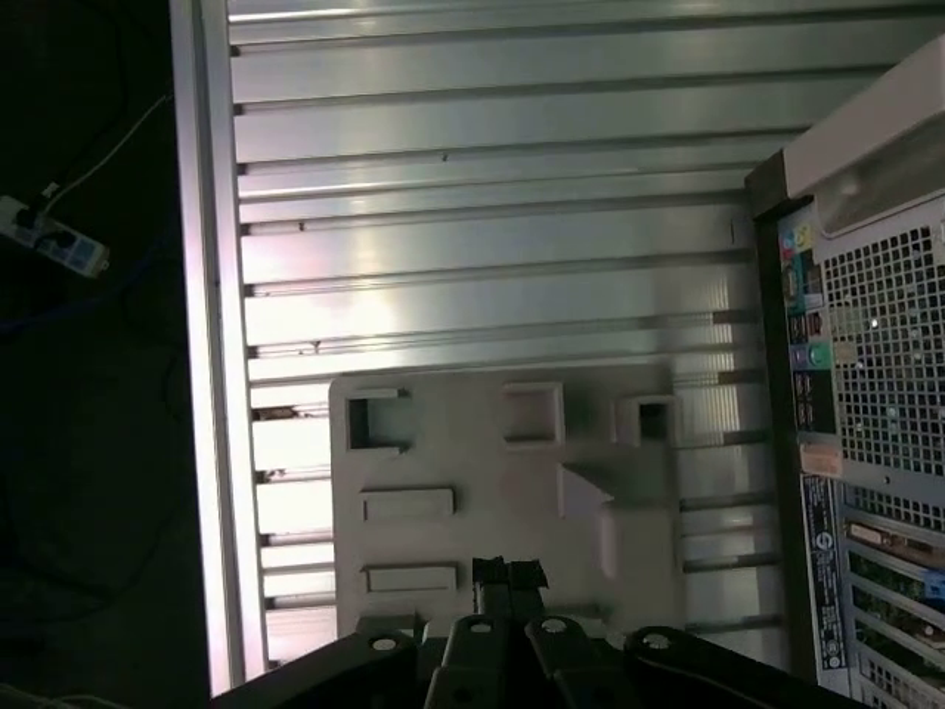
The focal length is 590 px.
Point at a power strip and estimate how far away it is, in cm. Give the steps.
Position in the image: (83, 257)
Endpoints: (42, 254), (58, 222)
Size in the image = √((58 - 42)² + (254 - 222)²) = 36 px
Real size ≈ 7.4 cm
Distance = focal length · real size / size in the image = 590 · 7.4 / 36 = 121.3 cm
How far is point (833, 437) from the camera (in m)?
0.325
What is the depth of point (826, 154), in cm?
29.2
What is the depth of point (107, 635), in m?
1.167
